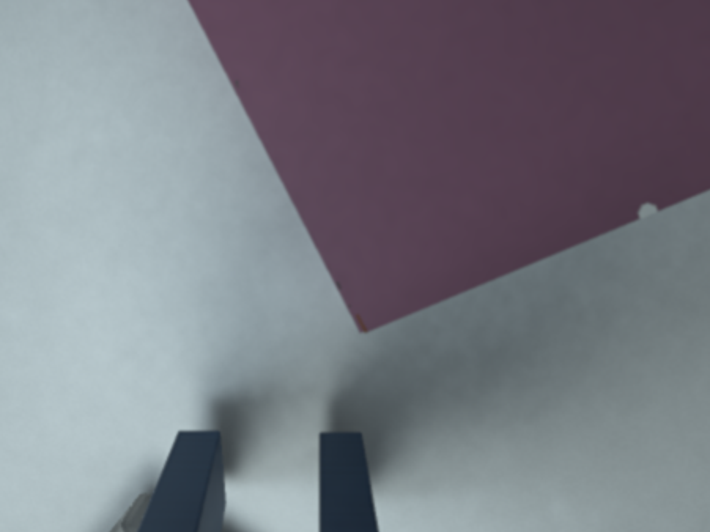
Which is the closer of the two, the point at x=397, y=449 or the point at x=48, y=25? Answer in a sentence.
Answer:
The point at x=397, y=449 and the point at x=48, y=25 differ in depth, and the closer of them is the point at x=48, y=25.
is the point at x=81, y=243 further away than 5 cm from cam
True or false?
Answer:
true
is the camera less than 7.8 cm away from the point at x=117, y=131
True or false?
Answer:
false
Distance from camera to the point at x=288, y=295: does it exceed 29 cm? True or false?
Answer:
false
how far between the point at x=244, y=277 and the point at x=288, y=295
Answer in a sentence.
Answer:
The point at x=244, y=277 and the point at x=288, y=295 are 1.0 cm apart.
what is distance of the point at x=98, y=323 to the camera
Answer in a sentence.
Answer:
In this image, the depth of the point at x=98, y=323 is roughly 12.3 cm.
